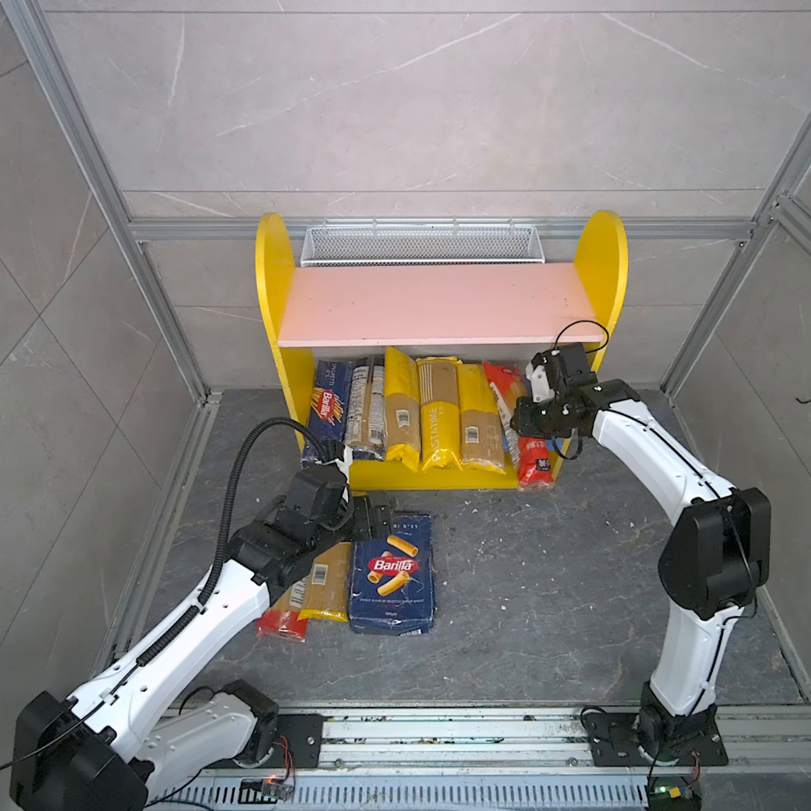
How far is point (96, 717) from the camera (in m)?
0.402
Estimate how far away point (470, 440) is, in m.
0.905
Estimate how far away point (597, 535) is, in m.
0.980
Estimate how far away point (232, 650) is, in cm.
83.9
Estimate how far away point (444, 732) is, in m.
0.765
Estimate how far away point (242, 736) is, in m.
0.619
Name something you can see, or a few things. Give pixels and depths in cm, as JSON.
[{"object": "yellow Pastatime spaghetti bag", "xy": [440, 378], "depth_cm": 102.3}, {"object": "aluminium base rail", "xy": [367, 747], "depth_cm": 76.0}]
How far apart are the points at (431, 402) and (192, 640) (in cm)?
62.4
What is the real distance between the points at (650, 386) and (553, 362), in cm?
65.6
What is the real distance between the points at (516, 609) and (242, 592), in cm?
54.8
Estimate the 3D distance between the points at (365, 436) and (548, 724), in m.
0.558
